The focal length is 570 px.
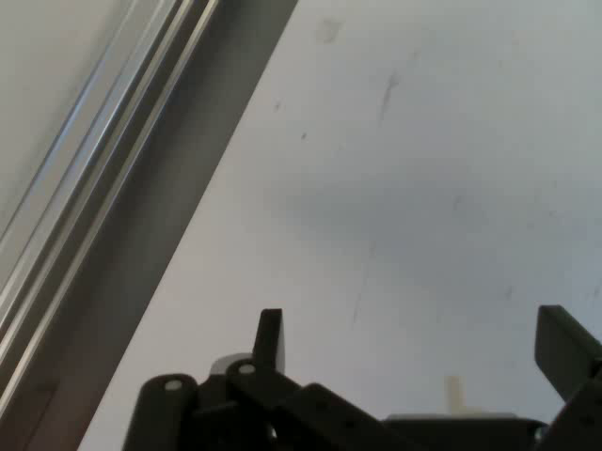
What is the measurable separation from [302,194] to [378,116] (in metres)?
0.077

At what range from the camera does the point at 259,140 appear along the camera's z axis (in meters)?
0.436

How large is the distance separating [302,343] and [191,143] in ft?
0.637

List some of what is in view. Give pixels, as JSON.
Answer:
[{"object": "metal rail", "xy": [113, 168]}]

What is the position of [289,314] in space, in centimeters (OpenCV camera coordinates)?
(-0.8, 6.0, 38.4)

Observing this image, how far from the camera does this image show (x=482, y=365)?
12.99 inches

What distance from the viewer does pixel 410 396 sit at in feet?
1.112

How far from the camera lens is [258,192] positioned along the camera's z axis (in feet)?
1.387

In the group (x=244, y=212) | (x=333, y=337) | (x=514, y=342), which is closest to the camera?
(x=514, y=342)

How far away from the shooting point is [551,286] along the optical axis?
32.9 centimetres

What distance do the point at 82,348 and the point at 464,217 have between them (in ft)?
0.989

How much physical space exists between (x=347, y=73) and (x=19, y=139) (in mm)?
301

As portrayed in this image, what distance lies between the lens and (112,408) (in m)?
0.414

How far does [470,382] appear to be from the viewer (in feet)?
1.080

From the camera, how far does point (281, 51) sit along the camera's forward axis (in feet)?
1.487

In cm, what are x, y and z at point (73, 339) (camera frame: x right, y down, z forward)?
(-17.5, 8.8, 44.1)

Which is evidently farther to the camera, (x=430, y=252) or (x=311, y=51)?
(x=311, y=51)
